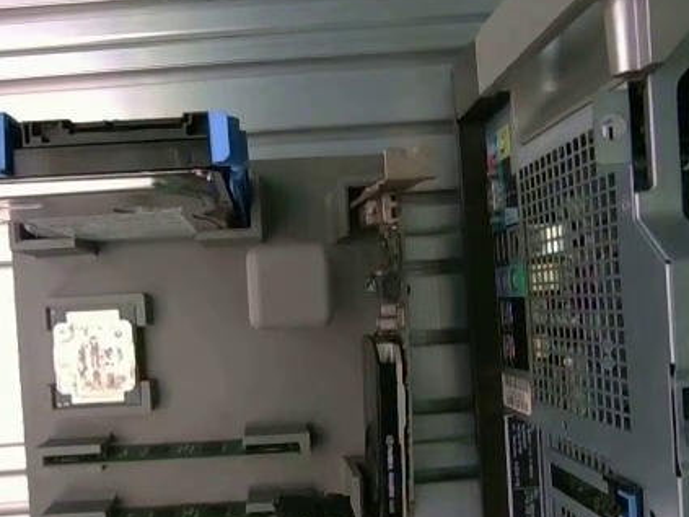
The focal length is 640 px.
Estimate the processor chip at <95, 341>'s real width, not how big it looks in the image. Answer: 44 millimeters
